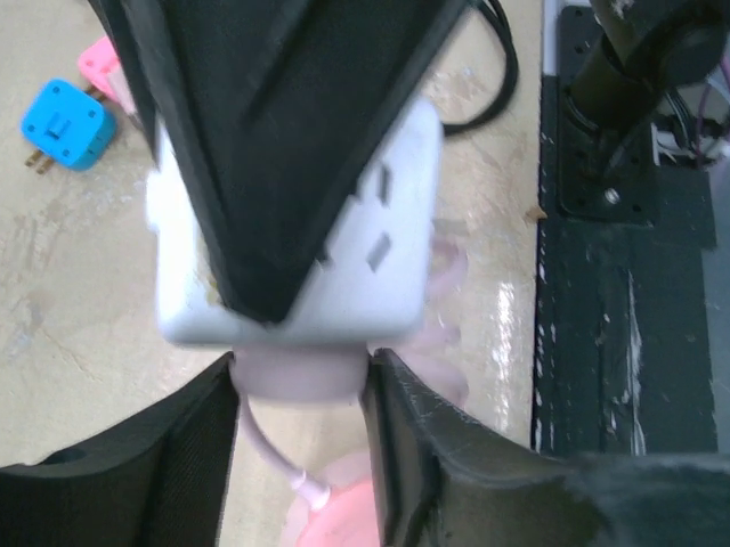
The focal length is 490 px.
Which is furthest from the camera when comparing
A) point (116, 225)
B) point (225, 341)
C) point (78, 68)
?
point (78, 68)

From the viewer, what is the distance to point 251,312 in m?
0.09

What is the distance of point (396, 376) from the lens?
119 millimetres

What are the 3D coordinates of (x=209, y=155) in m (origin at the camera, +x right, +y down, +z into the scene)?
(-0.025, -0.019, 0.077)

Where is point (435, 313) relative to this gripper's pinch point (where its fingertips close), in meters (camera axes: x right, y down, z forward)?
(0.065, 0.003, 0.200)

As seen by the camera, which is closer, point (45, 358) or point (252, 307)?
point (252, 307)

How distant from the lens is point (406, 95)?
0.277 ft

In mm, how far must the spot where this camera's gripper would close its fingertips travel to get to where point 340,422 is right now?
187

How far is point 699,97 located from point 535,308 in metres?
0.22

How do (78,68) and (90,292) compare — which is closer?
(90,292)

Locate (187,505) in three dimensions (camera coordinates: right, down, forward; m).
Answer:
(-0.031, 0.040, 0.083)

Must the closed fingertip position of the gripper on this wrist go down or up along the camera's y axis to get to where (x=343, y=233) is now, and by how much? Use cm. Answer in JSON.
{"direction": "up", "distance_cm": 3.4}

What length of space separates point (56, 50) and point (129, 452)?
471mm

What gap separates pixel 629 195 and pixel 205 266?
1.191 ft

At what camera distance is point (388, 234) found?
0.10 meters

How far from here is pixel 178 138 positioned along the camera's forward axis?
0.08 metres

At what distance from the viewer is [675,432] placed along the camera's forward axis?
0.32 m

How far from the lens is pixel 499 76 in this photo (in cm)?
41.7

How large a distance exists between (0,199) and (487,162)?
38.2cm

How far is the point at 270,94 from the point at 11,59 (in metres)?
0.47

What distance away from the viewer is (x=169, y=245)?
3.61 inches

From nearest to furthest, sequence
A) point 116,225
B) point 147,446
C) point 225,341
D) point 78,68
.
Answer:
point 147,446, point 225,341, point 116,225, point 78,68

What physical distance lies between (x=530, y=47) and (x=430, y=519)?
1.447 ft

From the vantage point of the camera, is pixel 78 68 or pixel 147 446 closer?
pixel 147 446

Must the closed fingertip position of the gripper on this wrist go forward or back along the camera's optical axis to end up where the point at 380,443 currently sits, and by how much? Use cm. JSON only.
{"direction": "back", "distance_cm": 2.1}

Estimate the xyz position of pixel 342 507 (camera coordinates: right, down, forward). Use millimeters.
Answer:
(-14, 142, 294)

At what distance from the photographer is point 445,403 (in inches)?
4.07
